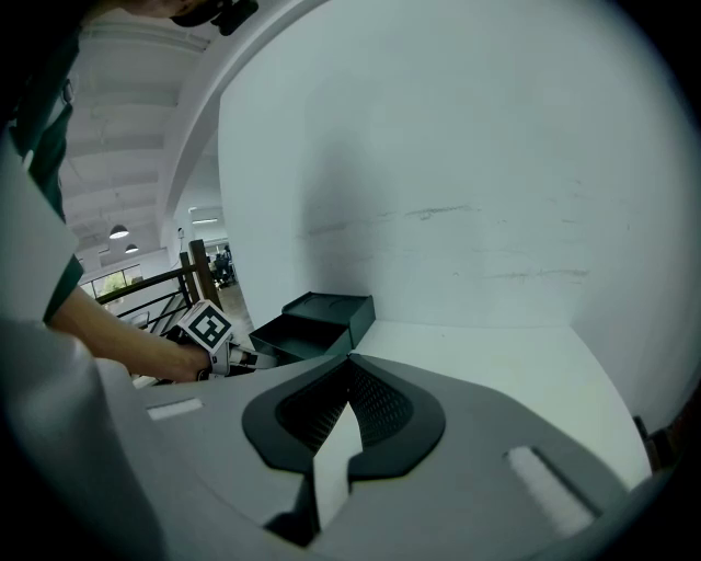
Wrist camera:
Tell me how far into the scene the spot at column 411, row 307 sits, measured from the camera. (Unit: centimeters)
42.5cm
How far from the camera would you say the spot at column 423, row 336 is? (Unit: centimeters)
37.9cm
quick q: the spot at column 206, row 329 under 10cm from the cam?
No
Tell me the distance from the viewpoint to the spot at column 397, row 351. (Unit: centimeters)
35.1cm
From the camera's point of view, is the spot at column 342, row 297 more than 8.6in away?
Yes
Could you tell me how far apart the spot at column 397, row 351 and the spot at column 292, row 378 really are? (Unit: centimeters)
33.5cm
